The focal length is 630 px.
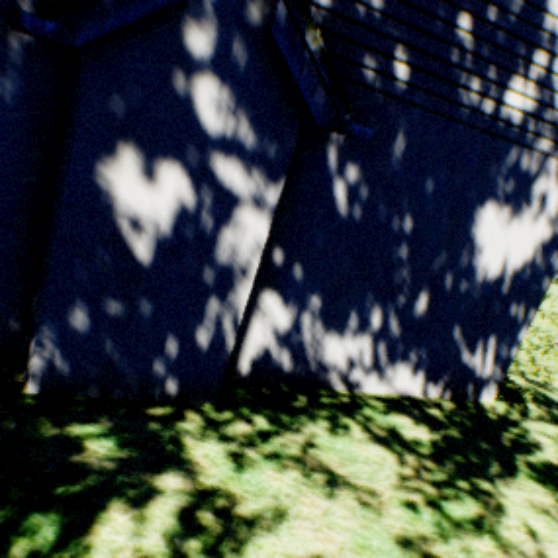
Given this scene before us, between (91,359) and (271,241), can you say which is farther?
(271,241)

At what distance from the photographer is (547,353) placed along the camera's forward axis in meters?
14.6

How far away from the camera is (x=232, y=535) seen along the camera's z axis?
15.0ft

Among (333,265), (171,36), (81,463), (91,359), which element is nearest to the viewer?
(81,463)

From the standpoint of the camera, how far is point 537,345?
14.8m

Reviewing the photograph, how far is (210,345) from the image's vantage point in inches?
254

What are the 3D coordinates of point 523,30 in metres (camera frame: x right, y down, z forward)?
(2.67, -2.67, 7.70)

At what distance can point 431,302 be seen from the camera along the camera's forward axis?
28.0 ft

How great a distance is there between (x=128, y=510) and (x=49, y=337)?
6.31 feet

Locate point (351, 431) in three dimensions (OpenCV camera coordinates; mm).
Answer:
(817, 1802, 7151)

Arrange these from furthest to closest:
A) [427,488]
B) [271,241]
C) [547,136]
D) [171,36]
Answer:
[547,136], [271,241], [427,488], [171,36]

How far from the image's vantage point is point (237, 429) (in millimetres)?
6298

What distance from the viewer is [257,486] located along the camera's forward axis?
5.37 m

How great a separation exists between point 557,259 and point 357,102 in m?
4.20

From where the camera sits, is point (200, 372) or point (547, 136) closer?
point (200, 372)

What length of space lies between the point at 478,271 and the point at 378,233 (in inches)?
71.9

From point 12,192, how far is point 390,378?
214 inches

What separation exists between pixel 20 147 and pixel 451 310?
229 inches

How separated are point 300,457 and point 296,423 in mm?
748

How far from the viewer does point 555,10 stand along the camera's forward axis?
781cm

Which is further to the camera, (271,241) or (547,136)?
(547,136)

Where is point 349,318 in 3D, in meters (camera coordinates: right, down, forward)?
(0.85, 0.55, 7.98)

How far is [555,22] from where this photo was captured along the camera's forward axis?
787 centimetres
